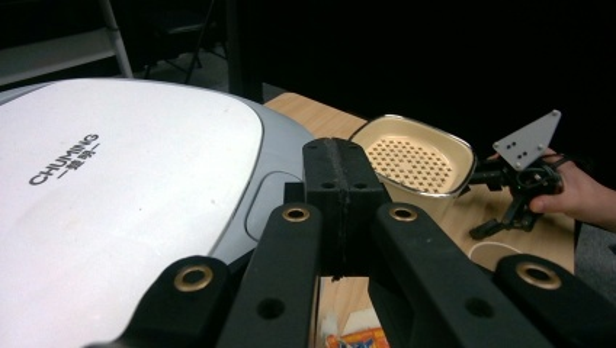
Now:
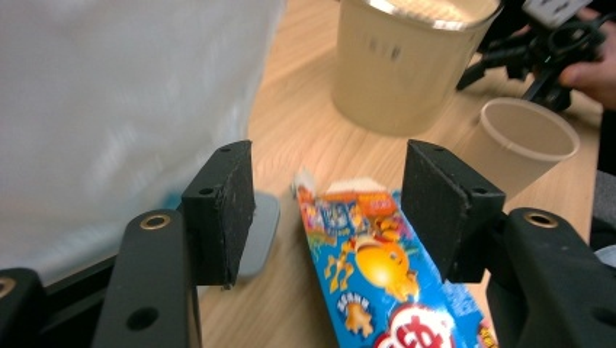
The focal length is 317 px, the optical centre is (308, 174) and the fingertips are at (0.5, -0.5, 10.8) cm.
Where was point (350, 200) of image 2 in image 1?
[367, 338]
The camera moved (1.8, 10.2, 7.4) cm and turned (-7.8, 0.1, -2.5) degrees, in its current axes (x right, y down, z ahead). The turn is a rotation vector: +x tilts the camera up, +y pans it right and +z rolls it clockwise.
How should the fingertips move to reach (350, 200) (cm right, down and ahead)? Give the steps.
Match in image 1: (367, 338)
Lens distortion: small
Without the rotation = (367, 338) rotated by (7.8, -0.1, 2.5) degrees = (357, 289)
Disparity in y = 289 − 200 = 89 px
Pixels from centre = 289 − 174 = 115 px
Depth = (focal length × move down − pixels from centre × move ahead) ÷ disparity = (317 × 10.2 − 115 × 7.4) ÷ 89 = (3233.4 − 851) ÷ 89 = 2382.4 ÷ 89 = 26.8 cm
Right of the camera = (x − centre x) × depth ÷ focal length = (350 − 308) × 26.8 ÷ 317 = 3.6 cm
Down from the camera = (y − centre y) × depth ÷ focal length = (200 − 174) × 26.8 ÷ 317 = 2.2 cm
Offset = (right, down, depth) − fingertips = (3.6, 2.2, 26.8) − (0.5, -0.5, 10.8) = (3.1, 2.7, 16.0) cm
Between the fingers? no
